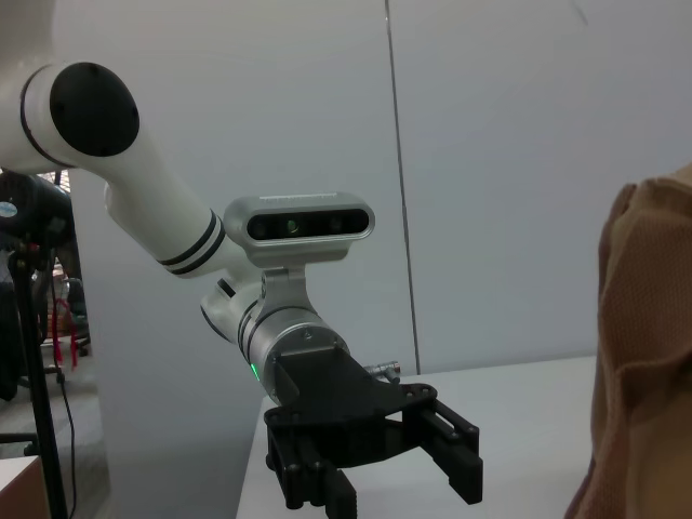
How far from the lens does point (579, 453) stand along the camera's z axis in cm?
59.0

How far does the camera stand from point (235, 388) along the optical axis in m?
0.818

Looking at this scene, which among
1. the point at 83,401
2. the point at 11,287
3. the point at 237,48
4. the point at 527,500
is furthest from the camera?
the point at 83,401

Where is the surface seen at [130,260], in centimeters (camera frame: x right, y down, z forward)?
(-26.8, -0.1, 79.1)

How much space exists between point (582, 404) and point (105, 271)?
1.853 ft

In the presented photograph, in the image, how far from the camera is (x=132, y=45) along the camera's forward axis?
0.761 meters

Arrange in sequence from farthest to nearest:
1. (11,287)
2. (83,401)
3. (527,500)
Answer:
(83,401) → (11,287) → (527,500)

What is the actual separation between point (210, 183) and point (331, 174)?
14.6cm

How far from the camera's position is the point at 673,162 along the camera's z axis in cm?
83.6

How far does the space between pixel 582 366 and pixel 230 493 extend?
469 mm

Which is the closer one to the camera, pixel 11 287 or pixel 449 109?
pixel 449 109

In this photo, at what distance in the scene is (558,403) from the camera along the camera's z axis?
27.87 inches

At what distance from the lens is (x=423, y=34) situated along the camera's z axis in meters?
0.791

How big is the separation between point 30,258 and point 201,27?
96.2cm

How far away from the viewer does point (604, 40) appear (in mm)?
812

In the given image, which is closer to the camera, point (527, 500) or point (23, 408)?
point (527, 500)

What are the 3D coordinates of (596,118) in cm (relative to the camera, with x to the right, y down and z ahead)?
(30.2, -17.8, 82.2)

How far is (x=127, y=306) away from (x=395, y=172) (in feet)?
1.195

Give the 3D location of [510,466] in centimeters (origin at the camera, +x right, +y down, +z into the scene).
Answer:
(13.8, 18.0, 57.8)

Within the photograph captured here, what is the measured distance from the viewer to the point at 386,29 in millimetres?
786

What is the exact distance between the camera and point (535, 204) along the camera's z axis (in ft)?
2.709

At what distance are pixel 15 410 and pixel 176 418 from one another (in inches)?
89.04

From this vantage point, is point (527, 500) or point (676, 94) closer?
point (527, 500)
